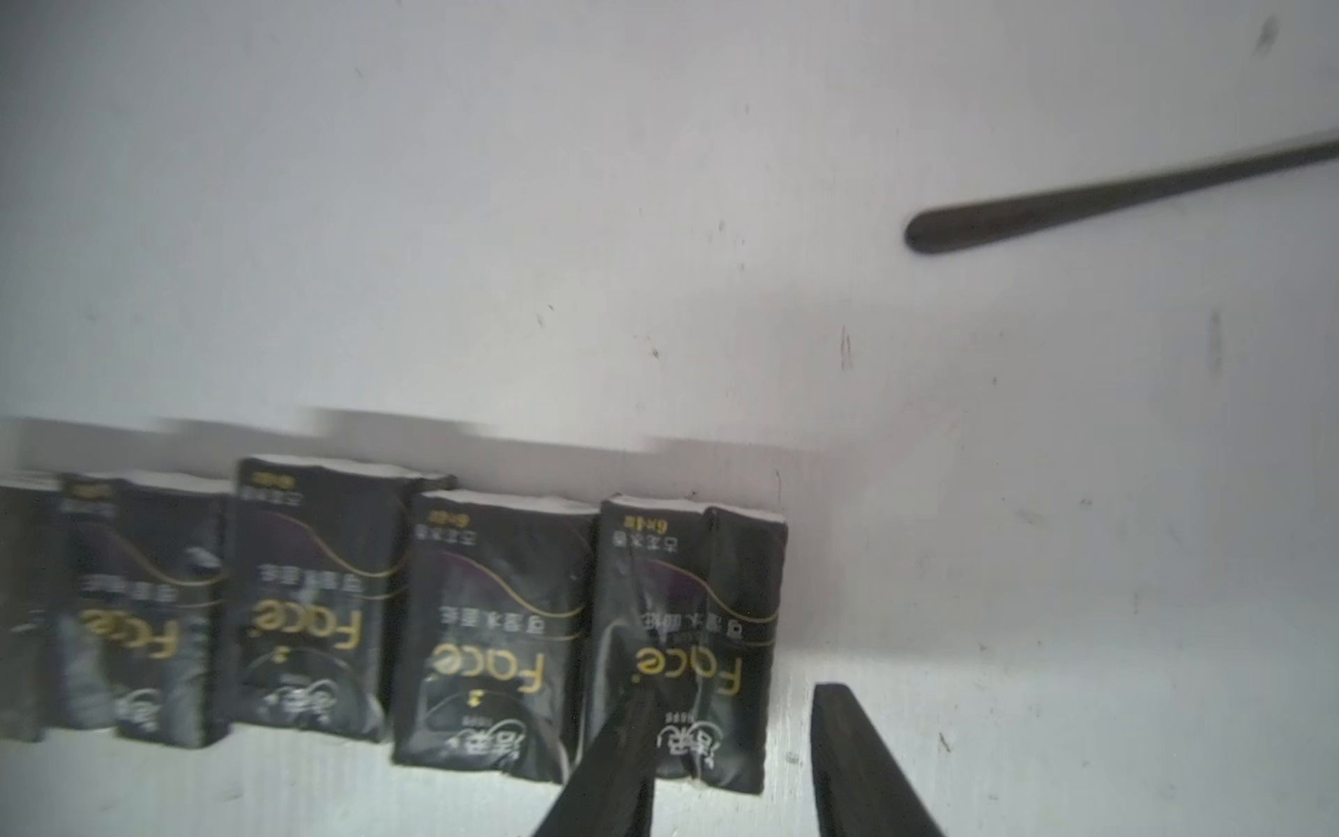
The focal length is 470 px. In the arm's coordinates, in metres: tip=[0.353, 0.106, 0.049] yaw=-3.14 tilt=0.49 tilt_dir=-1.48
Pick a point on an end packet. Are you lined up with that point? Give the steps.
End packet: pixel (695, 637)
Where the gripper would land: (715, 675)
Error right in the picture ≈ -0.005 m
Error up in the picture ≈ 0.008 m
Picture right, in the arm's axes = (cos(yaw), sin(yaw)) = (cos(-3.14), sin(-3.14)) = (-1.000, -0.002)
Picture up, in the arm's axes = (-sin(yaw), cos(yaw)) = (0.002, -1.000)
Move = error right × picture right + error up × picture up = -0.005 × (-1.000, -0.002) + 0.008 × (0.002, -1.000) = (0.005, -0.008) m
Goal = tip + move = (0.353, 0.106) + (0.005, -0.008) = (0.358, 0.098) m
Distance to move = √(0.005² + (-0.008)²) = 0.009 m
Lined up (within 0.02 m)? 0.009 < 0.02, so yes
